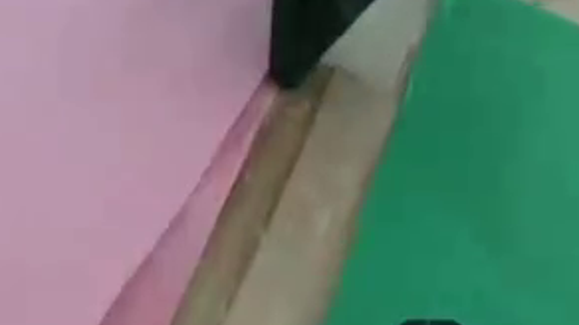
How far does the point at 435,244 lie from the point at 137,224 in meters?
0.097

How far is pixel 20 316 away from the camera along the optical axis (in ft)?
0.598

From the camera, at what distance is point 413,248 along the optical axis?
0.212 metres

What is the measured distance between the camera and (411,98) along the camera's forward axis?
0.260 m

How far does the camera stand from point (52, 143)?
223 mm

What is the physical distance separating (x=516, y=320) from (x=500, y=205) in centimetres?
4.8

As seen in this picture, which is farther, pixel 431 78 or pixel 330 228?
pixel 431 78

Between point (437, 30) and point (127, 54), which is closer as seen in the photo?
point (127, 54)

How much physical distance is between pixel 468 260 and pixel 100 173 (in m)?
0.125

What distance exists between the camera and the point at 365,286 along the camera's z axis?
0.200 m

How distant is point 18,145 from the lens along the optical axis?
220mm

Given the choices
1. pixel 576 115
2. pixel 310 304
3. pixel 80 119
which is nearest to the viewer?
pixel 310 304

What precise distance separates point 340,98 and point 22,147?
0.112m

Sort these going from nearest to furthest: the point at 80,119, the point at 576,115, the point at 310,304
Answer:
the point at 310,304
the point at 80,119
the point at 576,115

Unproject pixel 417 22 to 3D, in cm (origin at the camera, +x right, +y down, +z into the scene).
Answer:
(5.9, -6.3, 29.5)

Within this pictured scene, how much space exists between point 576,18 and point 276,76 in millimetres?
168

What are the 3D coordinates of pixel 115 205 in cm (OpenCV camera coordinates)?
(-5.3, 1.4, 21.0)

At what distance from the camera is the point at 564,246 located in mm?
221

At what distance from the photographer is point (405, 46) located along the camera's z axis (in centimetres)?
28.3

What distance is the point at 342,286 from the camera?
0.654ft

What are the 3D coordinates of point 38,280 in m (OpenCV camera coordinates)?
(-0.070, 0.034, 0.190)

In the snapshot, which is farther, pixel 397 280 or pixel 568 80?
pixel 568 80

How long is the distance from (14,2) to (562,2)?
0.250 metres
